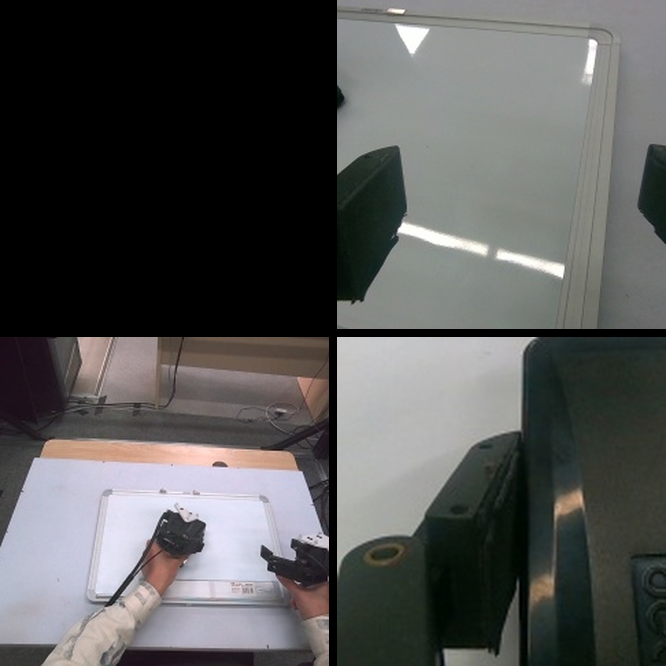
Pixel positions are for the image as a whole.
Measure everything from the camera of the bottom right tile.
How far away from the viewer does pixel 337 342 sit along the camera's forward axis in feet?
0.49

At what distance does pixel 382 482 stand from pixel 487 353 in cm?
4.9

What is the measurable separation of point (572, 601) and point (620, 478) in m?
0.02

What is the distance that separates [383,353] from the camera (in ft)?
0.48

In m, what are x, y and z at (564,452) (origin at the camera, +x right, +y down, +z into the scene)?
(0.011, -0.009, 0.086)

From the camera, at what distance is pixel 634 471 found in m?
0.08

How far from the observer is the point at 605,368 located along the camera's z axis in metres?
0.09

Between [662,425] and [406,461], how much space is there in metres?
0.07

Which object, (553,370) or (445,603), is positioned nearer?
(445,603)

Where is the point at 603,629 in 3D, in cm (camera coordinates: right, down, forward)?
(1.6, 1.9, 7.2)

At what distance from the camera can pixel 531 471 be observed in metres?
0.09

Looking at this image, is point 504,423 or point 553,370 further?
point 504,423

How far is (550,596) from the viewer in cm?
7.7

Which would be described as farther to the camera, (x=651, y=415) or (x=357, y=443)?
(x=357, y=443)

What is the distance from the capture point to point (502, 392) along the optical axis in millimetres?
138

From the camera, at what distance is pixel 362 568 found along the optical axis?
6.8 cm

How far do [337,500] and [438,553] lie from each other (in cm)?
6.9
